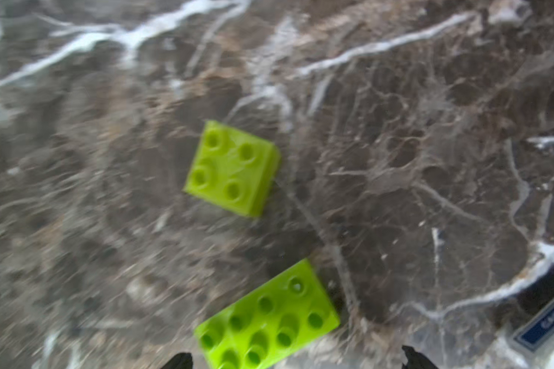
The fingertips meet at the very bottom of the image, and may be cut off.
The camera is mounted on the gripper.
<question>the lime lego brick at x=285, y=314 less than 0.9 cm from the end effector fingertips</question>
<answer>Nope.</answer>
